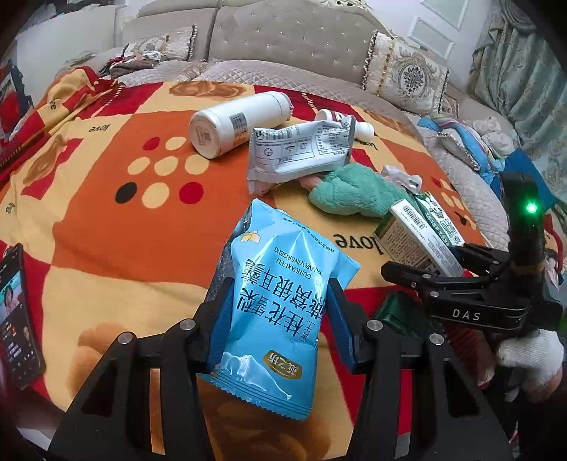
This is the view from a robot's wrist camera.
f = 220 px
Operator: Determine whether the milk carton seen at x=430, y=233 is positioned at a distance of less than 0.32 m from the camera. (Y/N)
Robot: Y
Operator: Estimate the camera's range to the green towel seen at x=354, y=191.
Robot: 0.208 m
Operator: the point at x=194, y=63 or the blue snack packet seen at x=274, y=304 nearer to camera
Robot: the blue snack packet seen at x=274, y=304
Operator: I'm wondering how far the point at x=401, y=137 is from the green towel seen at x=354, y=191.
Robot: 0.395 m
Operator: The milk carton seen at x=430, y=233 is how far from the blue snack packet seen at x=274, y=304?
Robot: 0.168 m
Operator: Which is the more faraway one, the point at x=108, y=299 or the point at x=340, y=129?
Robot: the point at x=340, y=129
